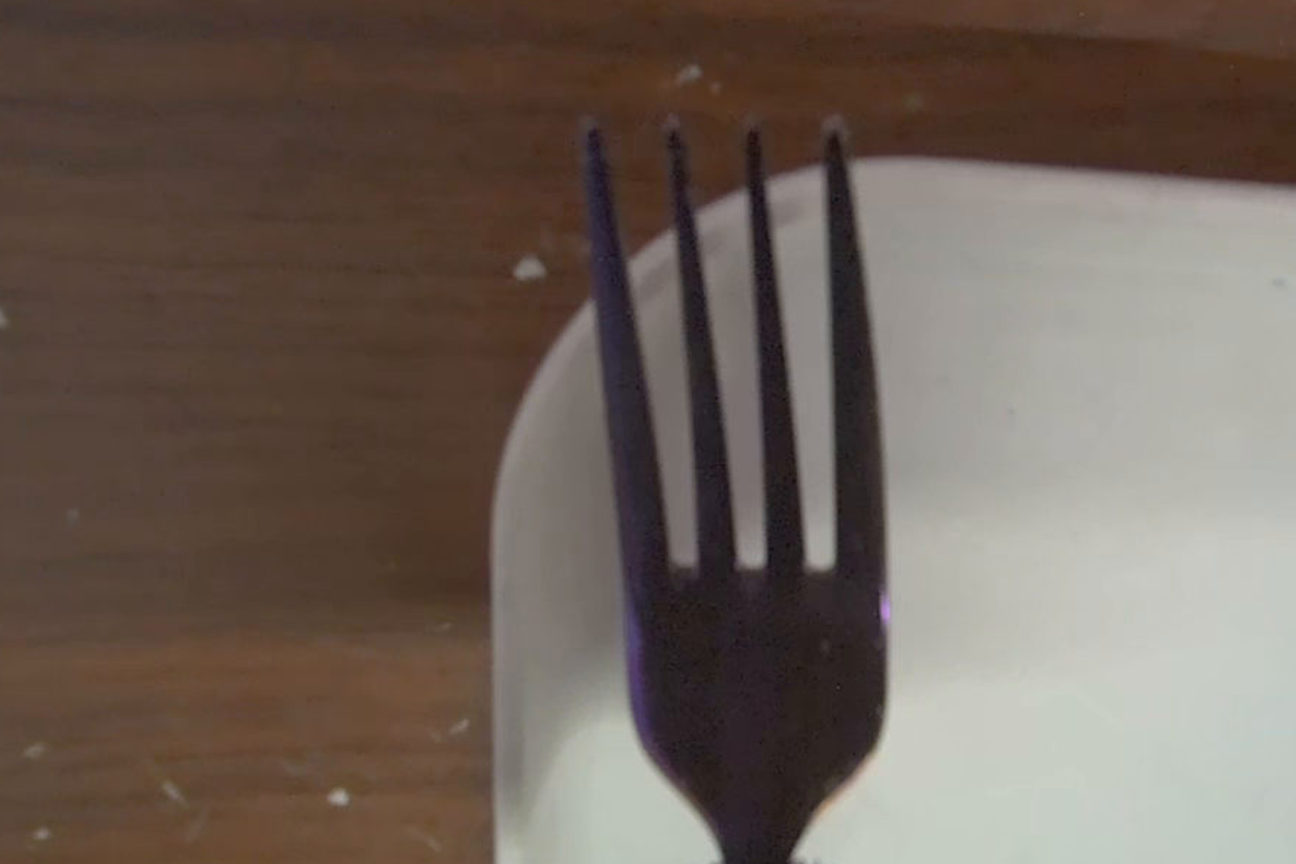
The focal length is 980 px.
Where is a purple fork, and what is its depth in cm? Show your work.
Position in the image: (755, 648)
Opposite edges: (627, 635), (886, 611)
Size in pixels = sqrt((886 - 627)**2 + (635 - 611)**2) = 260 px
True size ~ 2.4 cm
Distance from the camera = focal length * true size / size in pixels = 980 * 2.4 / 260 = 9.0 cm
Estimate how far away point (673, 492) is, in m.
0.095
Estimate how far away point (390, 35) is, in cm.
9.1
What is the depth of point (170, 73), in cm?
9.0
